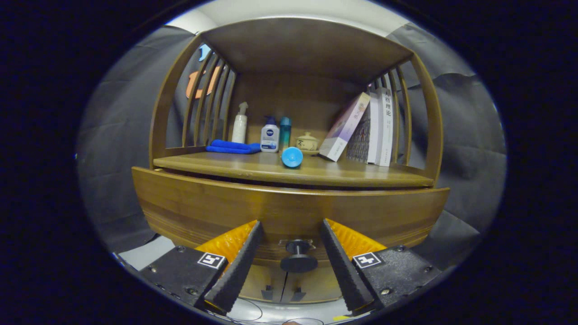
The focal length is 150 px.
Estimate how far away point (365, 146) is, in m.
0.373
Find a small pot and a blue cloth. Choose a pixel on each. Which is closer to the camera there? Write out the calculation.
Small pot: pixel (308, 142), depth ≈ 43.3 cm
Blue cloth: pixel (219, 146), depth ≈ 37.0 cm
Comparison: 37.0 < 43.3
Closer: blue cloth
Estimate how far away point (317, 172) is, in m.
0.204
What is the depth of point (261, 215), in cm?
14.4
